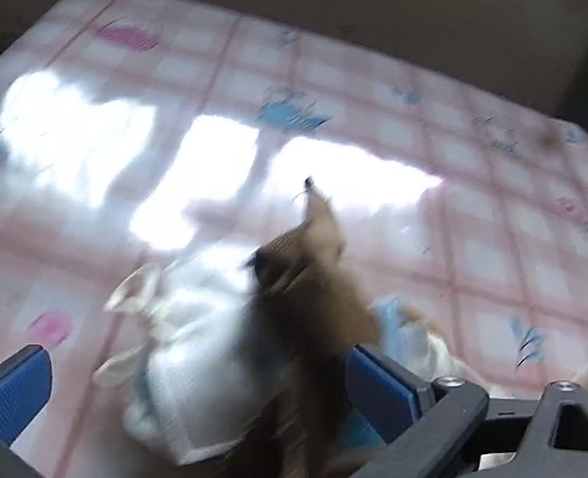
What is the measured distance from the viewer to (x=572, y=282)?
1.249 feet

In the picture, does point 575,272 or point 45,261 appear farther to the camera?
point 575,272

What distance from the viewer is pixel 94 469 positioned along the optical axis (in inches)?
7.53

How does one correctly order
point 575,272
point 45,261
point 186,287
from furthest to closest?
point 575,272
point 45,261
point 186,287

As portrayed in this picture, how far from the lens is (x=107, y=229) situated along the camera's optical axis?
27.9 cm

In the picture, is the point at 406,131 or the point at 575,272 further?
the point at 406,131

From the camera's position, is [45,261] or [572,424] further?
[45,261]

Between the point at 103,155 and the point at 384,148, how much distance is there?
0.224m

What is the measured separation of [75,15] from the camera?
1.419 feet

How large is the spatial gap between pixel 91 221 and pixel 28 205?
1.54 inches

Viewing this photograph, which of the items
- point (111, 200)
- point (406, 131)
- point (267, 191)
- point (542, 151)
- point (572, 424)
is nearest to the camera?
point (572, 424)

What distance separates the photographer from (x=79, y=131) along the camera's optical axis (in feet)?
1.069

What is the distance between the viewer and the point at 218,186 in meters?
0.332

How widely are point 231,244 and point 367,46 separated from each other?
94.4 cm

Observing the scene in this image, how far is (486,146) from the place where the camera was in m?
0.481

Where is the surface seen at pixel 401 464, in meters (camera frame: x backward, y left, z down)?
(-0.074, -0.018, 0.034)

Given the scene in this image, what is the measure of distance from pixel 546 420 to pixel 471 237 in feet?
1.005

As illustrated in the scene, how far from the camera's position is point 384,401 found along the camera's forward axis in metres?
0.122

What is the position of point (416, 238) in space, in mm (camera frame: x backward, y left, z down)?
(-356, -86, 0)

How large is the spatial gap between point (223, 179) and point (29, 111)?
0.147 metres

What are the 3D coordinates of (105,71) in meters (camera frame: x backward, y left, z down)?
(-0.383, 0.148, -0.136)

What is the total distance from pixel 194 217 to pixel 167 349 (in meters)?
0.121

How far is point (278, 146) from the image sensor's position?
379 millimetres
